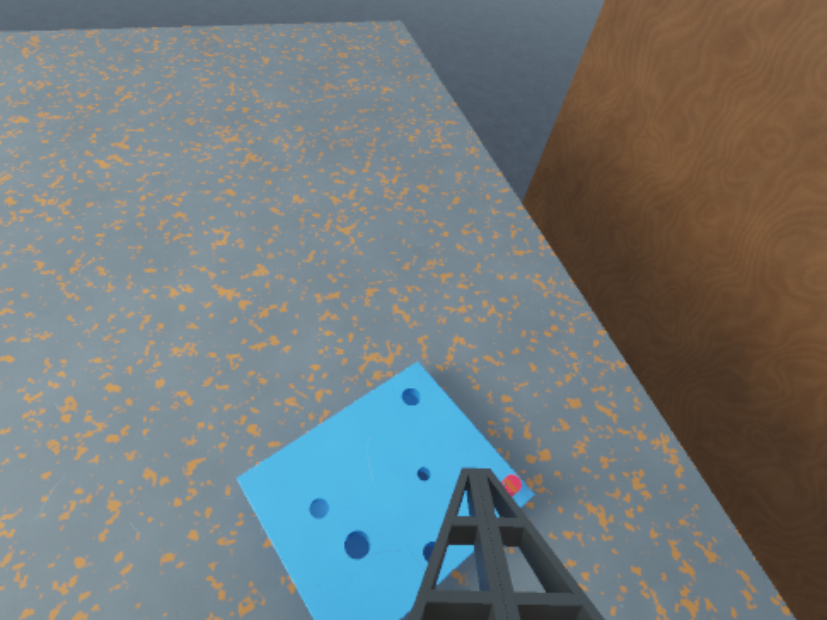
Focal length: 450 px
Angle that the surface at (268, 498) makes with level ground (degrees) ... 0 deg
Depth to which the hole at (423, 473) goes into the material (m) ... 0.009 m
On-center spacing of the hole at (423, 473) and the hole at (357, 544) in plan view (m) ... 0.048 m
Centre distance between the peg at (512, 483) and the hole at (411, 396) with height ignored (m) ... 0.071 m
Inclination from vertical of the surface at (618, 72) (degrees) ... 0 deg
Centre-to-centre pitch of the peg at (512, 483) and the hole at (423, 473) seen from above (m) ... 0.045 m
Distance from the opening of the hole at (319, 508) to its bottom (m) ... 0.004 m
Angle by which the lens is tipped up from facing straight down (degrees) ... 37 deg
